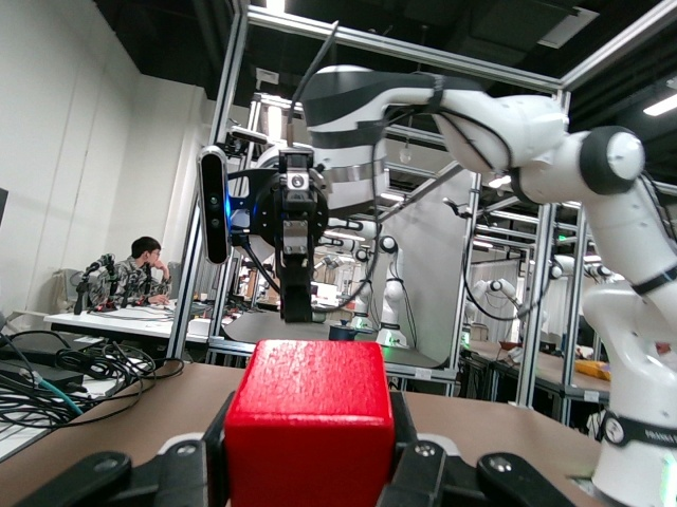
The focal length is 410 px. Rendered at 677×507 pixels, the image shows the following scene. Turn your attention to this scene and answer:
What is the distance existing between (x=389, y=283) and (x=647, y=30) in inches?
71.24

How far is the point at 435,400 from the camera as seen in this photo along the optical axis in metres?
1.304

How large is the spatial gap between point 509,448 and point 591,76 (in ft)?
4.039

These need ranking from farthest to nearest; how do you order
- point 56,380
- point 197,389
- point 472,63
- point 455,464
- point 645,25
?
point 472,63, point 645,25, point 197,389, point 56,380, point 455,464

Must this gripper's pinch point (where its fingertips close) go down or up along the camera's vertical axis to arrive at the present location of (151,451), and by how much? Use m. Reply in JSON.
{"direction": "down", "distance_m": 0.242}

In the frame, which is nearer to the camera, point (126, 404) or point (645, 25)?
point (126, 404)

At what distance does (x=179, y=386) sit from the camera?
1.029 m

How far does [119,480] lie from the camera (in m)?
0.103

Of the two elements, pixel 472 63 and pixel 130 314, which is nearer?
pixel 472 63

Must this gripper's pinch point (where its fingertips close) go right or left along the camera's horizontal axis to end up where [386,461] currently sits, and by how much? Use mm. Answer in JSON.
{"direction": "right", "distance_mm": 23}

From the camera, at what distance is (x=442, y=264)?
2366 mm

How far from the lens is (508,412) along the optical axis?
1.290 m

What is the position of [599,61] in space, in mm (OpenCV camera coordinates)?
(821, -627, 1296)

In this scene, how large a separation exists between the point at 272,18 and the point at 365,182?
116.2 cm

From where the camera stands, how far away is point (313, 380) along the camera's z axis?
132mm

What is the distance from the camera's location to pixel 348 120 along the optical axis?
1.558 ft

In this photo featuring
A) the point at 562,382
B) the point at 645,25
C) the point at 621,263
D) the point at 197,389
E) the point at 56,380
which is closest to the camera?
the point at 621,263

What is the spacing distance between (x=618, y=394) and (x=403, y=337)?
1.906m

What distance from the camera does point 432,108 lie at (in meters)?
0.536

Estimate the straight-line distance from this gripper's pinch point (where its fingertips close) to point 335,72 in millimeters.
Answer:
418

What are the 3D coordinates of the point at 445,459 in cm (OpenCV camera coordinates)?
(2.9, 5.6, 11.2)

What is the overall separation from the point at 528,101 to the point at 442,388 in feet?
5.747

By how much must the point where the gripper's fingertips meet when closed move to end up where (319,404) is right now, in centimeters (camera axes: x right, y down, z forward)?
(0.4, -1.9, -4.3)

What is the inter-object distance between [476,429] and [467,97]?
2.756ft

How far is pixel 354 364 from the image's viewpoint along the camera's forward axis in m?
0.141

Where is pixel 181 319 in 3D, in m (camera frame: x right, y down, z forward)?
(-0.496, 0.191, 1.266)

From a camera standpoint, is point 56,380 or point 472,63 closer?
point 56,380
